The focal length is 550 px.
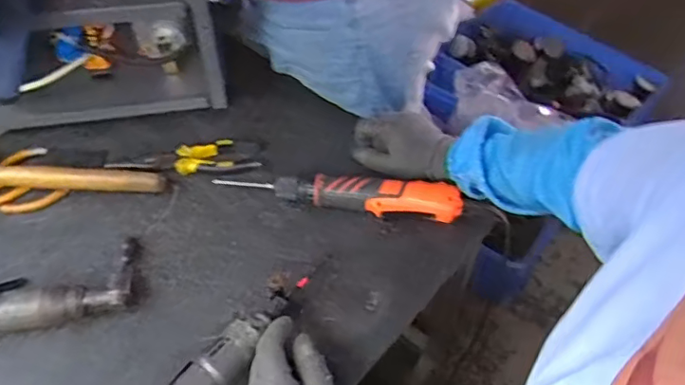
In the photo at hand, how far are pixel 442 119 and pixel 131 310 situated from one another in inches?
40.96

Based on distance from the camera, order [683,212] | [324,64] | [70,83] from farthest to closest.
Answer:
1. [70,83]
2. [324,64]
3. [683,212]

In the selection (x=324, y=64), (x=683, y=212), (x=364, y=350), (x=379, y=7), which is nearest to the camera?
(x=683, y=212)

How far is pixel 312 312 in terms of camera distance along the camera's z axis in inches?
23.34

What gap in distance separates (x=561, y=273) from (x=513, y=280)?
353 mm

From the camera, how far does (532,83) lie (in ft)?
5.591

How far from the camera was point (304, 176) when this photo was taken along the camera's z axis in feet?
2.346

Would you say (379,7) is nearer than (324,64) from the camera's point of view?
Yes

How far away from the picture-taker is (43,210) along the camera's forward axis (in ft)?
2.226

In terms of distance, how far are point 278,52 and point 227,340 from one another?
16.49 inches

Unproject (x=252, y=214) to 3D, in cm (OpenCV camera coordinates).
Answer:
(-11.2, 2.8, 68.2)

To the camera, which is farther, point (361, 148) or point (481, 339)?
point (481, 339)

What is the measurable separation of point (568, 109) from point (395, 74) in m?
0.932

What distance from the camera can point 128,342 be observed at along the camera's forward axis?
576 millimetres

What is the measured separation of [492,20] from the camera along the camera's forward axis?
66.08 inches

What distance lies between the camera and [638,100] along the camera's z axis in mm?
1495

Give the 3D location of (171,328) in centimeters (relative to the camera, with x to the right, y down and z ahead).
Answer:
(-18.3, 14.6, 58.7)

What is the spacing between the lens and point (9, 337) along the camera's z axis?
0.573 meters

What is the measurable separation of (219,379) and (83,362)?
155 millimetres

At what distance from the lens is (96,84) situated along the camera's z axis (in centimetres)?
82.6

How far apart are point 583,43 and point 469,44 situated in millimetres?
335

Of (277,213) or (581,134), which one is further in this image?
(277,213)

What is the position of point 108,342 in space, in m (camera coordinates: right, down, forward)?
(-0.245, 0.158, 0.574)
